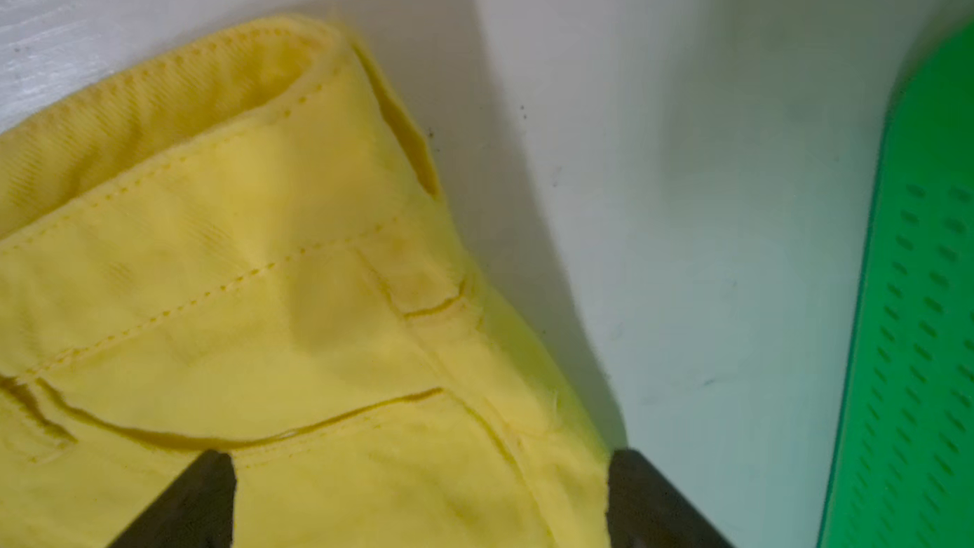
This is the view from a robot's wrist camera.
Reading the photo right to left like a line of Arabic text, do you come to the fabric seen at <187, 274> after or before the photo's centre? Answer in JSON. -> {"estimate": "after"}
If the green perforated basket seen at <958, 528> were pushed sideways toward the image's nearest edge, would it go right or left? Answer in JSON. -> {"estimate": "right"}
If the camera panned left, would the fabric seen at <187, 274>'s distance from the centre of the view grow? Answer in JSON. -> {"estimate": "no"}
